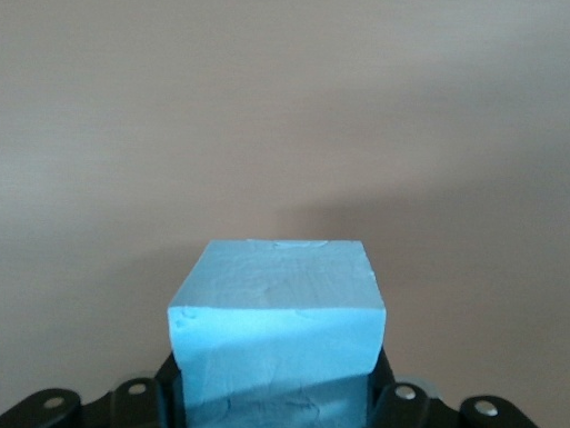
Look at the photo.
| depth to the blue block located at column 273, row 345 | 5 inches. |
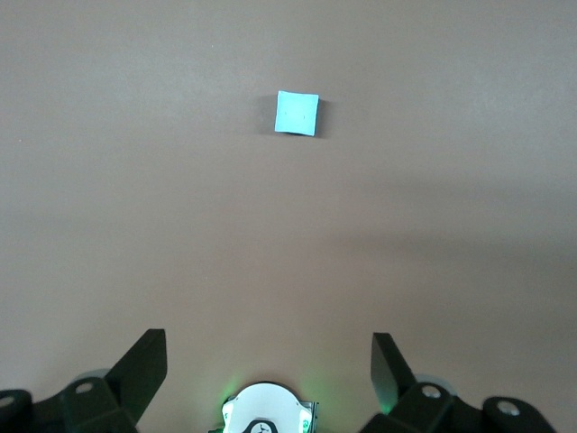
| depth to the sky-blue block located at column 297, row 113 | 21 inches. |
